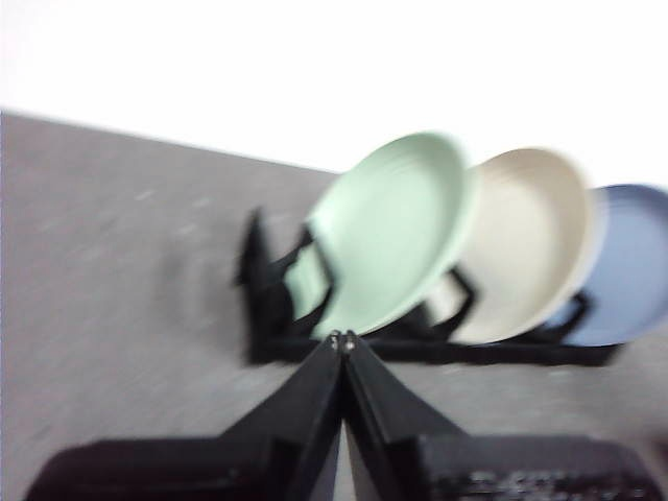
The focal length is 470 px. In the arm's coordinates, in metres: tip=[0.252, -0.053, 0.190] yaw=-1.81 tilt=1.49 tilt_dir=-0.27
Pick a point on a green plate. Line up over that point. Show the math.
Green plate: pixel (391, 231)
Spot straight below the gripper: below the image
Offset right in the image ~ 0.067 m
Offset up in the image ~ 0.279 m
Image right, in the arm's axes = (cos(yaw), sin(yaw)) = (cos(-1.81), sin(-1.81)) = (-0.237, -0.972)
Image up, in the arm's axes = (-sin(yaw), cos(yaw)) = (0.972, -0.237)
Move = offset right * image right + offset up * image up = 0.067 * (-0.237, -0.972) + 0.279 * (0.972, -0.237) = (0.255, -0.131) m
Target = tip + move = (0.252, -0.053) + (0.255, -0.131) = (0.507, -0.184) m
Distance to move = sqrt(0.255**2 + (-0.131)**2) = 0.287 m
Lined up already (within 0.02 m)? 0.287 >= 0.02, so no
